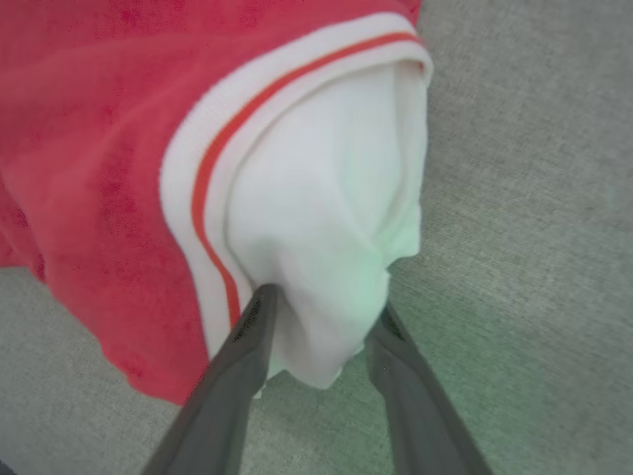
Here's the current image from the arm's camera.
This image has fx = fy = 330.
<question>What's the 3D distance the spot at pixel (x=422, y=304) to the spot at pixel (x=524, y=266)?</question>
<answer>roughly 38mm</answer>
<question>Please report the distance between the lens and the spot at pixel (x=0, y=301).</question>
<answer>143mm from the camera.</answer>
<question>Range to the spot at pixel (x=577, y=260)?</question>
<answer>114mm from the camera.</answer>
<question>Find the distance between the spot at pixel (x=422, y=304) and the camera.</question>
<answer>It's 118mm away.</answer>
<question>Are the camera and the spot at pixel (x=612, y=363) separated by more than 70mm? Return a boolean.</question>
<answer>true</answer>
